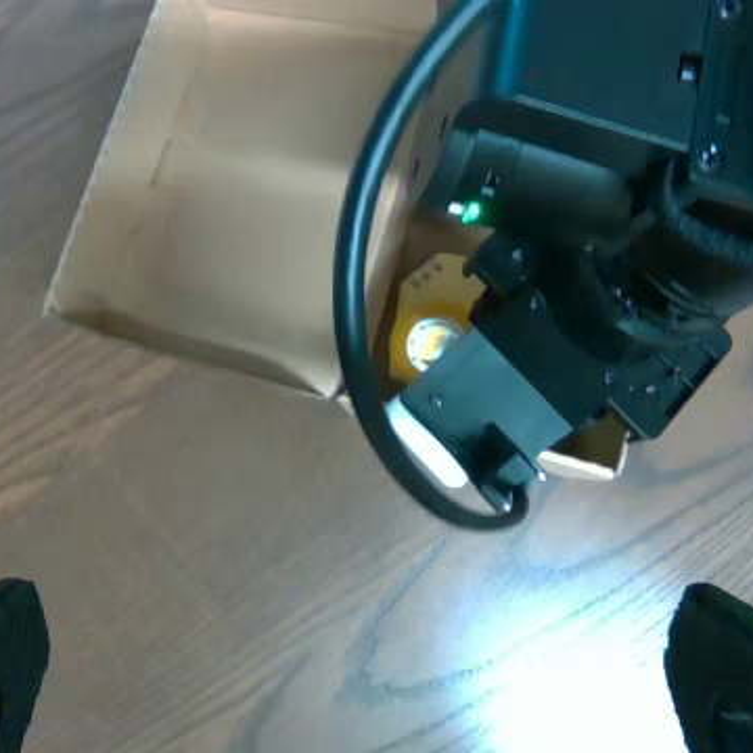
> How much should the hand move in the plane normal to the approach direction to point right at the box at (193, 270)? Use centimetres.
10.2 centimetres left / 6.0 centimetres down
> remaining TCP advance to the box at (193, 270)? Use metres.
approximately 0.354 metres
